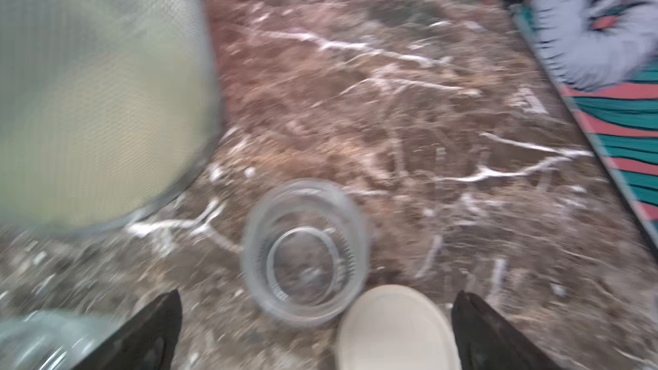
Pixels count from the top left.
Question: The beige lid @ (x=397, y=338): does the gripper go up or down in its camera picture to point straight at it?
Answer: Down

Question: How much left-right adjustment before the fingers are lined up with the lidless squat jar @ (x=303, y=253), in cm?
Answer: 1.0cm to the left

Question: how much further does the gripper need to advance to be level with the beige lid @ (x=397, y=338)
Report lengths in cm.
Answer: 5.1cm

Question: How much approach distance remains between the fingertips and the lidless squat jar @ (x=303, y=253), in cm?
Answer: 10.4cm

Question: My fingers vs the beige lid @ (x=397, y=338): how far apart, left to right, in cm?
Answer: 5.5cm to the right

